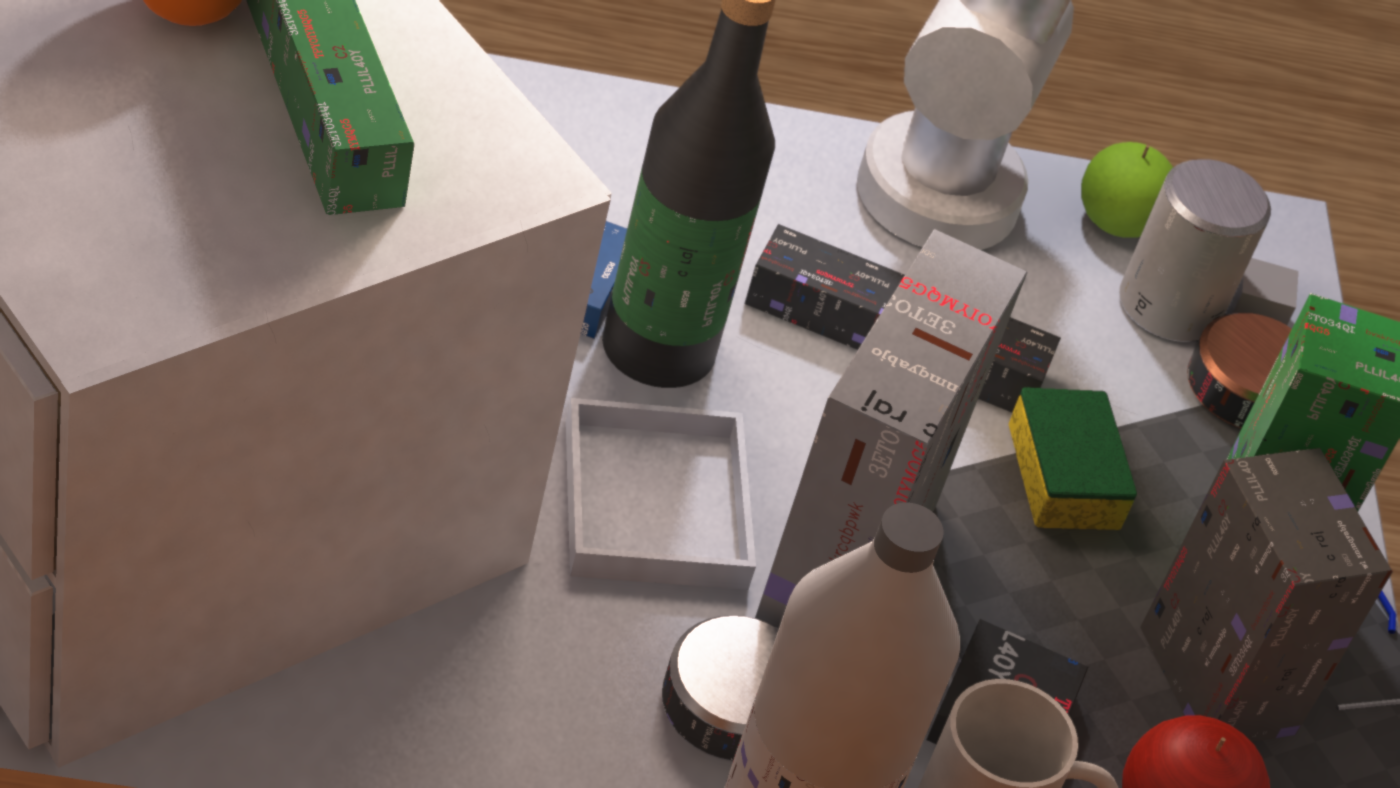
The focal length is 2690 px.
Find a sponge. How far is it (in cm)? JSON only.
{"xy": [1072, 459], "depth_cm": 170.7}
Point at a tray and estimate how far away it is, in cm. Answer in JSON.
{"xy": [658, 495], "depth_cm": 166.5}
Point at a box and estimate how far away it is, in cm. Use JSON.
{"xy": [1265, 593], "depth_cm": 152.7}
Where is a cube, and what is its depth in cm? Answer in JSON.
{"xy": [1266, 291], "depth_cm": 185.0}
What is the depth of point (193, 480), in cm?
134.5
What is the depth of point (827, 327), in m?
1.78
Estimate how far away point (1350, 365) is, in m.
1.56
